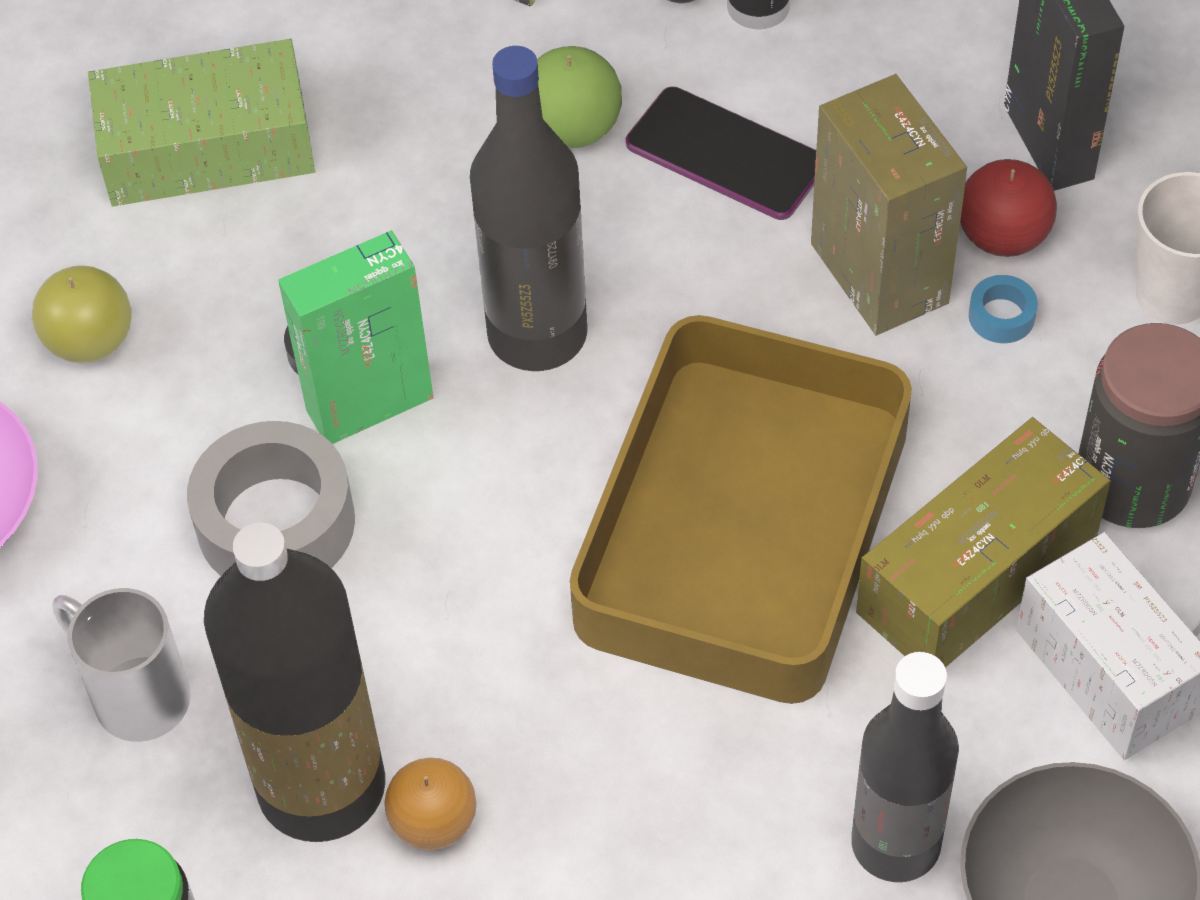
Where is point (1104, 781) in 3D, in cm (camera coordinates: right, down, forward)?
(33.0, 21.7, 174.8)

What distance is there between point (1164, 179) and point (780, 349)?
0.307m

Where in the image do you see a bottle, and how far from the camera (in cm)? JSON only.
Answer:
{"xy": [295, 687], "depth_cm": 161.0}

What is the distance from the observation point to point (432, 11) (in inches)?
86.43

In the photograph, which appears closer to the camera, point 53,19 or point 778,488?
point 778,488

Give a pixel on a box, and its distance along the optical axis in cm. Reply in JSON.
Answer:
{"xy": [200, 122], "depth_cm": 205.6}

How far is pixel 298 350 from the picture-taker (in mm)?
1894

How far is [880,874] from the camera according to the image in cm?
175.6

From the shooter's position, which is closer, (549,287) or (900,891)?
(900,891)

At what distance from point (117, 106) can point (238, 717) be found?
23.90 inches

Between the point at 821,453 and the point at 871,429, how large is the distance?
0.043 meters

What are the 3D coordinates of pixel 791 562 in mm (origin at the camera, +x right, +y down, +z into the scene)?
(136, 80, 1893)

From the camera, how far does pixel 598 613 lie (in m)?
1.818

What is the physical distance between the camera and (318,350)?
1867 millimetres

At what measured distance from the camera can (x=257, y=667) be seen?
1.592m

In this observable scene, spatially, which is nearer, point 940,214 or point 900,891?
point 900,891

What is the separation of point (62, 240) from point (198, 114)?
0.476ft

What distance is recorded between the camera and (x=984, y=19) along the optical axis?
2173 millimetres

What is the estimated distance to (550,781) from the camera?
1.808 m
